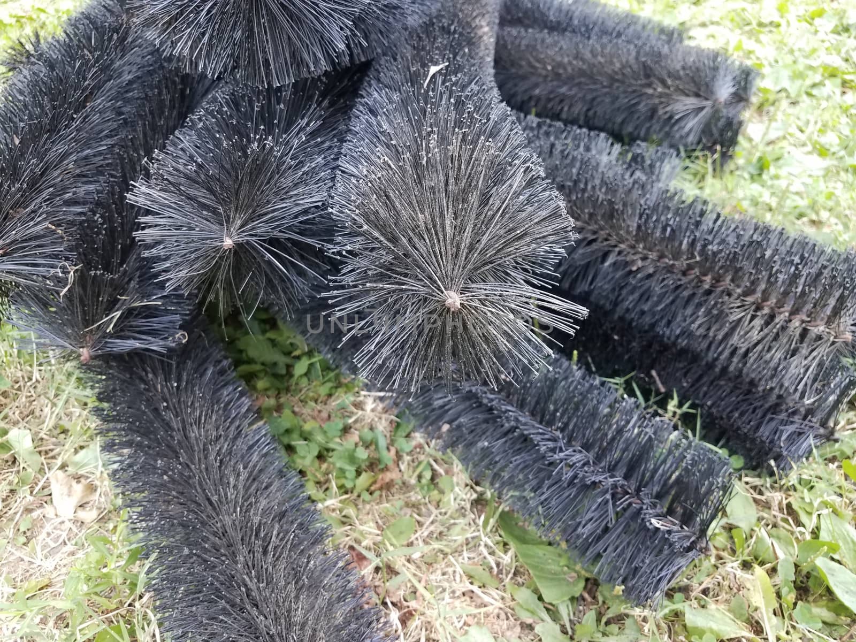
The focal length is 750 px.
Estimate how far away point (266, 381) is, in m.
0.554
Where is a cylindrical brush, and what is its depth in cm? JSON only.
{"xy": [247, 195], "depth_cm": 37.3}
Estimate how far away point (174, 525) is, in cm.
39.6
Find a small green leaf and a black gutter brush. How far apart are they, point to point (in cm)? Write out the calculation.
Small green leaf: at (542, 563), depth ≈ 45.8 cm
Black gutter brush: at (587, 473), depth ≈ 40.8 cm
Difference in the image plane ≈ 6.8 cm
Depth difference = 45.8 - 40.8 = 5.0 cm
Distance = √(difference in the image plane² + depth difference²) = √(6.8² + 5.0²) = 8.4 cm
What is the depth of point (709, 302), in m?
0.447
